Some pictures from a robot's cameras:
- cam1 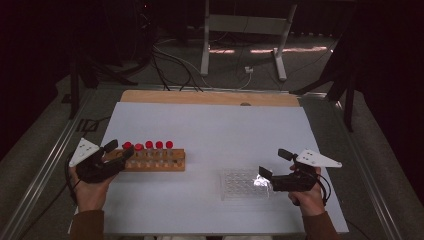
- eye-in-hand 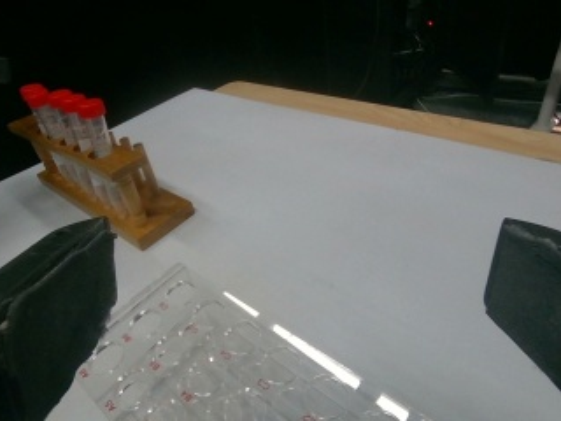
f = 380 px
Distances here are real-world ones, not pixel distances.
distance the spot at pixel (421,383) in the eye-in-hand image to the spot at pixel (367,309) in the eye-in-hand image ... 6 cm
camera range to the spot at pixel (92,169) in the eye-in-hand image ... 32 cm
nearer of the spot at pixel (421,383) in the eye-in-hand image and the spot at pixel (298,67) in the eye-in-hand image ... the spot at pixel (421,383) in the eye-in-hand image
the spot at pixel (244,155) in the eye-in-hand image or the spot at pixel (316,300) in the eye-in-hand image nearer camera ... the spot at pixel (316,300) in the eye-in-hand image
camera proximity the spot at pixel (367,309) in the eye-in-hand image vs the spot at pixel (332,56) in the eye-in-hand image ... the spot at pixel (367,309) in the eye-in-hand image
